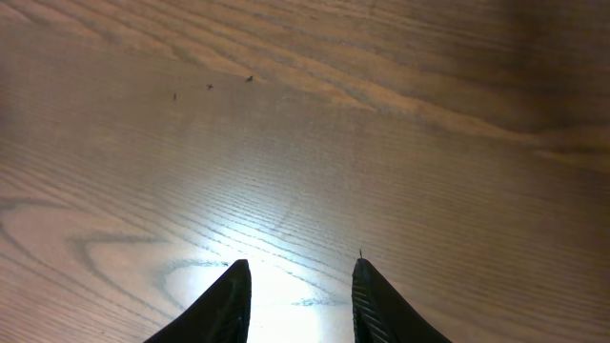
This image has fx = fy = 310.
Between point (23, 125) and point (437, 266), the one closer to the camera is point (437, 266).
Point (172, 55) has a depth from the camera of 307mm.
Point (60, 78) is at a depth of 326mm.
